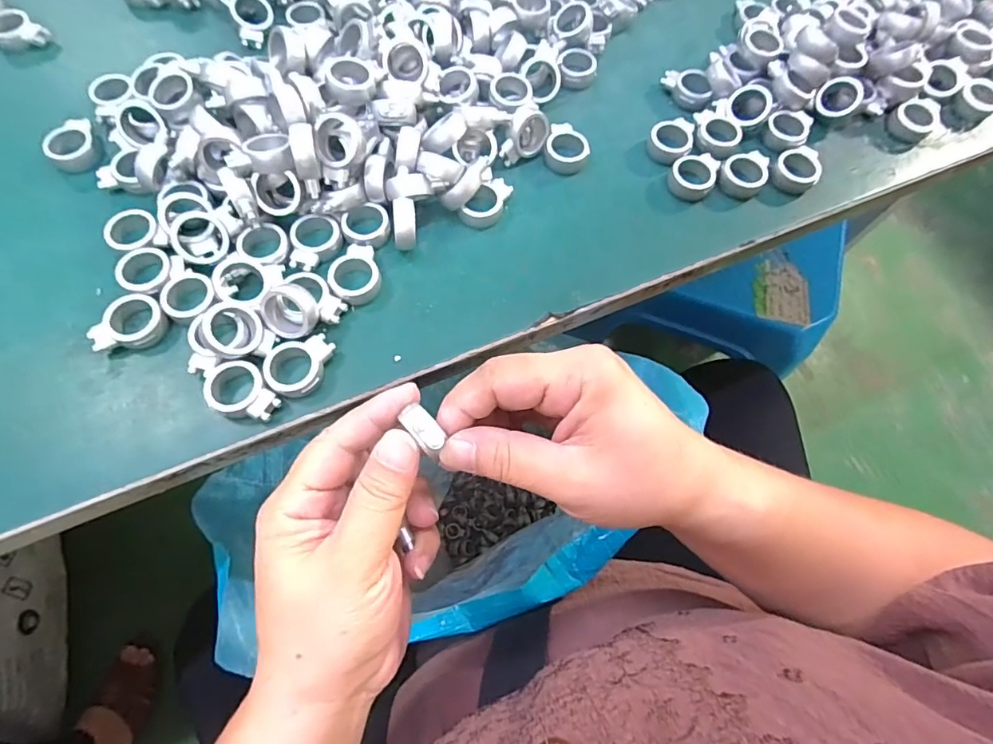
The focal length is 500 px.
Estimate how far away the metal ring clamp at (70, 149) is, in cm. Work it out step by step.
Endpoints: (41, 146), (98, 147)
Physical size ≈ 3.3 cm
Apparent size = sqrt((98 - 41)^2 + (147 - 146)^2) = 57 px
Depth = focal length * physical size / apparent size = 500 * 3.3 / 57 = 28.9 cm
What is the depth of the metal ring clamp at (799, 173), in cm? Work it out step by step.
Endpoints: (771, 170), (822, 170)
Physical size ≈ 3.0 cm
Apparent size = 822 - 771 = 51 px
Depth = focal length * physical size / apparent size = 500 * 3.0 / 51 = 29.4 cm
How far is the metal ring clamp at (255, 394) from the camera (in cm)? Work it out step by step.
Endpoints: (203, 397), (278, 397)
Physical size ≈ 3.5 cm
Apparent size = 278 - 203 = 75 px
Depth = focal length * physical size / apparent size = 500 * 3.5 / 75 = 23.3 cm
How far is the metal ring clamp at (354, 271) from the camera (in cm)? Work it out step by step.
Endpoints: (354, 244), (354, 306)
Physical size ≈ 3.2 cm
Apparent size = 306 - 244 = 62 px
Depth = focal length * physical size / apparent size = 500 * 3.2 / 62 = 25.8 cm
